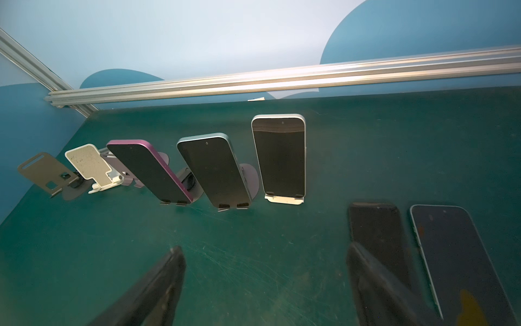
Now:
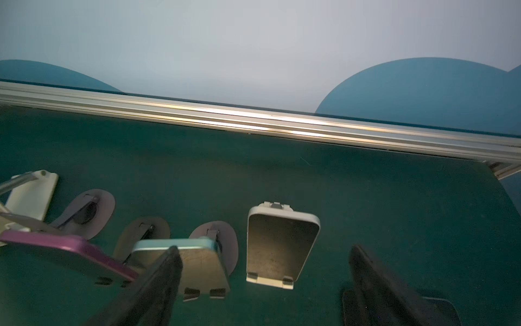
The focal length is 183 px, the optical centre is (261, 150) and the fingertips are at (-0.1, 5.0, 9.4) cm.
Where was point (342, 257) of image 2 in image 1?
[350, 181]
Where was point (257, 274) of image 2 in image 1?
[273, 194]
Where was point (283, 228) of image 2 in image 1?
[282, 139]
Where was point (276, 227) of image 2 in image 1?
[276, 140]
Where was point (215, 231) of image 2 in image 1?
[240, 168]
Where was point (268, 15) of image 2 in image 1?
out of view
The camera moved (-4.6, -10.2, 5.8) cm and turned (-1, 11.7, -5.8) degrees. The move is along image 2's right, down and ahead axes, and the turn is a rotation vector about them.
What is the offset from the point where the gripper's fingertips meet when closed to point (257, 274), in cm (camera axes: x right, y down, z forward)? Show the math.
In image 1: (273, 194)
Lens distortion: small
Without the rotation = (273, 194) rotated by (1, -11.7, 5.8) degrees = (231, 190)
Disparity in y = 190 − 274 = -84 px
Pixels from centre = 190 − 150 = 40 px
Depth = (focal length × move down − pixels from centre × move ahead) / disparity = (183 × (-10.2) − 40 × 5.8) / (-84) = (-1866.6 − 232) / (-84) = -2098.6 / (-84) = 25.0 cm
Right of the camera ≈ -0.6 cm
Down from the camera ≈ 15.9 cm
From the fingertips = (right, down, depth) − fingertips = (-0.6, 15.9, 25.0) − (-0.1, 5.0, 9.4) = (-0.5, 10.9, 15.6) cm
Between the fingers? no
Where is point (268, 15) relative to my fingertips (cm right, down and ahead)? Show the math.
In image 1: out of view, so can't triangulate
Depth ≈ 24.8 cm
Right of the camera ≈ 0.9 cm
Down from the camera ≈ -16.9 cm
From the fingertips = (right, down, depth) − fingertips = (0.9, -16.9, 24.8) − (-0.1, 5.0, 9.4) = (1.0, -21.9, 15.4) cm
Between the fingers? no
